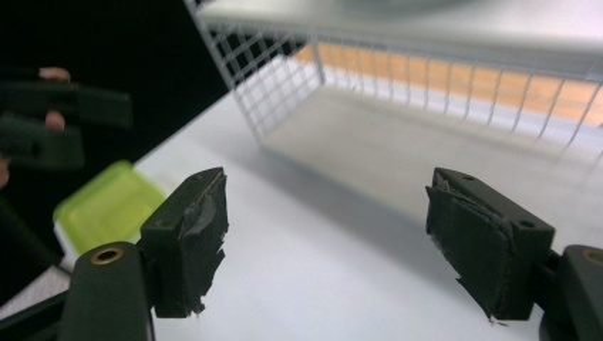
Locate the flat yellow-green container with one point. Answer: (107,206)
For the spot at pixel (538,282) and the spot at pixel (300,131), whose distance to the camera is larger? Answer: The spot at pixel (300,131)
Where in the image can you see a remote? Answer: The camera can't see the remote from here.
